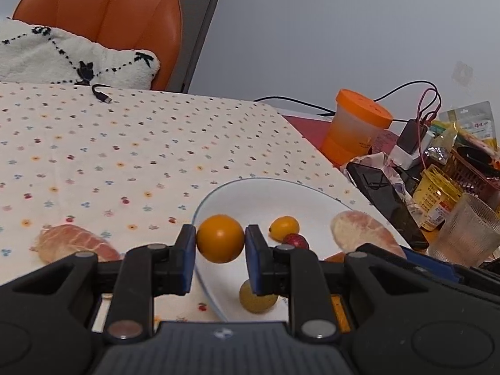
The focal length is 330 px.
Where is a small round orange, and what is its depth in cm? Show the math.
Location: (219, 235)
Edge pixels: (220, 214), (220, 263)
Size in pixels = 263 - 214 = 49 px
Physical size ~ 2.3 cm
Distance = focal length * physical size / size in pixels = 330 * 2.3 / 49 = 15.5 cm
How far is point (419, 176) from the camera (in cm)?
57.6
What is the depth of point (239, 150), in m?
0.439
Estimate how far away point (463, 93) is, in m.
0.701
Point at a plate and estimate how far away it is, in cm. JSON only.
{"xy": [253, 201], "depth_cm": 30.5}
